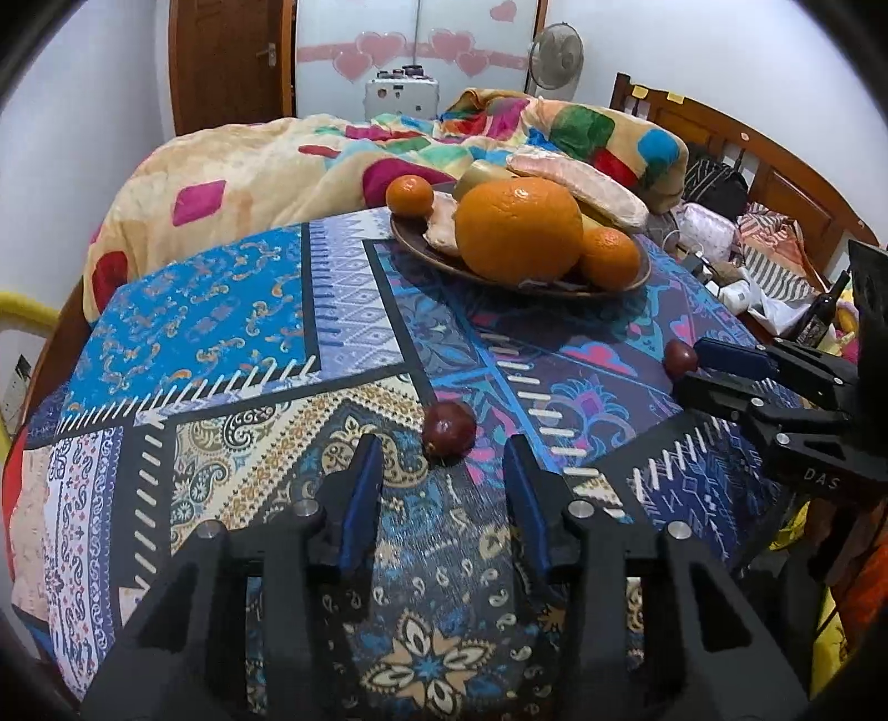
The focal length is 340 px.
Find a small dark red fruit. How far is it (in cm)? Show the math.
Pixel: (448, 424)
Opposite edges: (448, 401), (448, 457)
Size in pixels = 457 − 401 = 56 px
Physical size ≈ 2.1 cm
Depth = focal length × physical size ÷ size in pixels = 340 × 2.1 ÷ 56 = 12.8 cm
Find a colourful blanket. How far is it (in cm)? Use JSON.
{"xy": [217, 186], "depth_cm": 38.5}
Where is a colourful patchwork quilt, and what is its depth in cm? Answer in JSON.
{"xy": [257, 394], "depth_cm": 14.0}
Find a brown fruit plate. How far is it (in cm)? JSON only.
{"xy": [408, 231], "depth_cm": 21.7}
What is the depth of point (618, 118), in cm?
51.4
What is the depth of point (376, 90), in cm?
123.2
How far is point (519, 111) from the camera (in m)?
0.691
